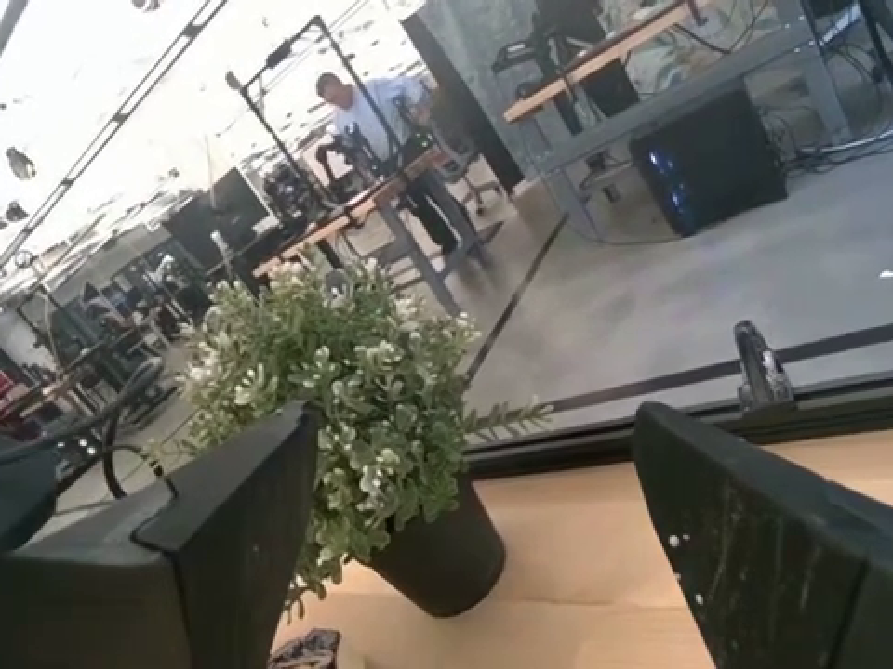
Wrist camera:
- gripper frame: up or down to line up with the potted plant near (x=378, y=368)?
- Down.
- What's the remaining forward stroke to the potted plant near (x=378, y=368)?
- 165 millimetres.
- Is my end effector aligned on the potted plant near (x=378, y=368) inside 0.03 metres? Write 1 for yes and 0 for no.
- 0
